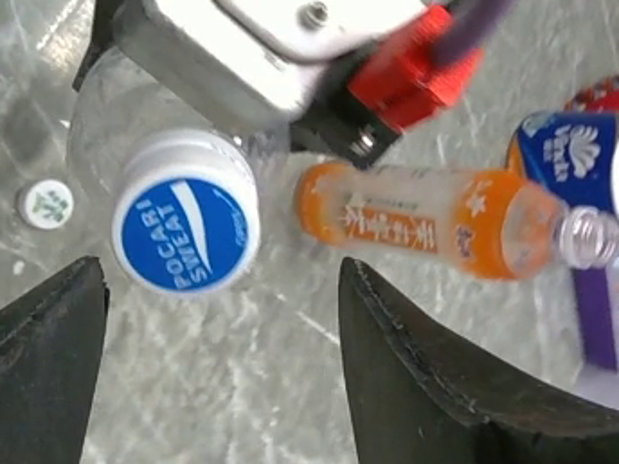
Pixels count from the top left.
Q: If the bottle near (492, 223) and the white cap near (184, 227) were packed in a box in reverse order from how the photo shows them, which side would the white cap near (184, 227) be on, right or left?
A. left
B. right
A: B
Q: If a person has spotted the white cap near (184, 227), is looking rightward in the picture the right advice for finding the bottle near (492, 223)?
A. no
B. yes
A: B
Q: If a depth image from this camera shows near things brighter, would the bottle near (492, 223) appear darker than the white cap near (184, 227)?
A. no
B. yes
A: B
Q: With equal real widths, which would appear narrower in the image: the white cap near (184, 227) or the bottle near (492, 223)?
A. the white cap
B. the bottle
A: B
